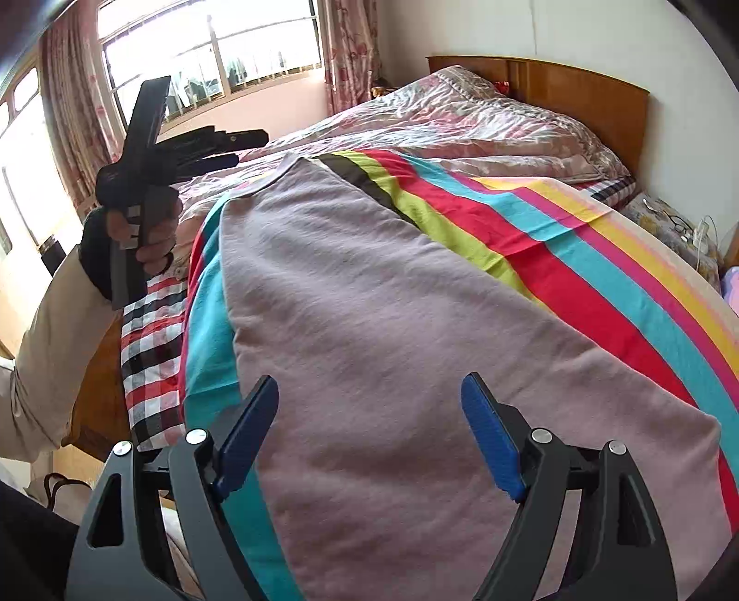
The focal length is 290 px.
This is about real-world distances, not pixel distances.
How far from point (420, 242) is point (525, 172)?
0.75 meters

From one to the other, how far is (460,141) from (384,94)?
1.12m

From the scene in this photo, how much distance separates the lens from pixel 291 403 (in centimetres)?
18.6

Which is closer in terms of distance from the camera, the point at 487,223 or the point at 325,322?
the point at 325,322

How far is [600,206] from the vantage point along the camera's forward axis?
31.0 cm

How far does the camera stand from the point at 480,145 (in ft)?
2.58

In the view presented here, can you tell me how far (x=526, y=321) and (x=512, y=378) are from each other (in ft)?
0.15

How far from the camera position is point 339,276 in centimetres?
25.8

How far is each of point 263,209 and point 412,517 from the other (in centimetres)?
38.6

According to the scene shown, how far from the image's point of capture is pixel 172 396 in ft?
1.38

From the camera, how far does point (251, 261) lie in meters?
0.29

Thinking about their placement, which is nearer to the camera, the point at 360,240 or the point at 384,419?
the point at 384,419

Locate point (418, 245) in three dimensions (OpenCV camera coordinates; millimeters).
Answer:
(44, -57, 263)

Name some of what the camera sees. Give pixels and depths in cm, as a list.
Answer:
- plaid sheet (152,351): 47.7 cm
- pants (369,300): 23.2 cm

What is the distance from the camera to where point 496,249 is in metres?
0.27

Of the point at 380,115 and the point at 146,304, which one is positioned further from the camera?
the point at 380,115

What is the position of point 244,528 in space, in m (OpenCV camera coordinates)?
(-0.084, 0.146, 0.131)

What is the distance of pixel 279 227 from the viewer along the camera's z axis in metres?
0.33
